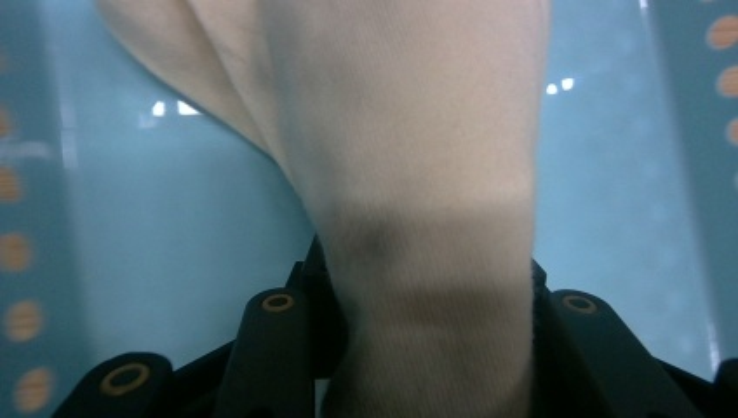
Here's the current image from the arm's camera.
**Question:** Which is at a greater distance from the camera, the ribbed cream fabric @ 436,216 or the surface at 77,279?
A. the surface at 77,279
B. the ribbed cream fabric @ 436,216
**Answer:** A

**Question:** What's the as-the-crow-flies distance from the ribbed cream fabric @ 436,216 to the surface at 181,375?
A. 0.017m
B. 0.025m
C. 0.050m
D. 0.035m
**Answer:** C

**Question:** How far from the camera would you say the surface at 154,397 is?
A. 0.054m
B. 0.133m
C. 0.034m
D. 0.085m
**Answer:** A

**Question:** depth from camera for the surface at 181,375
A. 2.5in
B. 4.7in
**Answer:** A

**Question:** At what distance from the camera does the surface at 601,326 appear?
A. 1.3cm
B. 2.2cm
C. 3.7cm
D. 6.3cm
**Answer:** D

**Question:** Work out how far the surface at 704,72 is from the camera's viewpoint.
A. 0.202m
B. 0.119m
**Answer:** B

